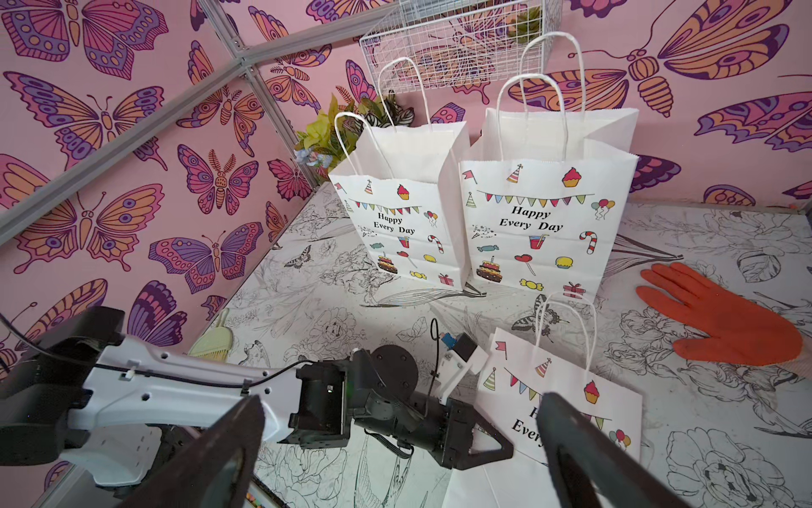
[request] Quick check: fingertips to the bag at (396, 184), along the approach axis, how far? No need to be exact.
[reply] 14 in.
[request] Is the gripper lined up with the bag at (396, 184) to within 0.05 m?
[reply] Yes.
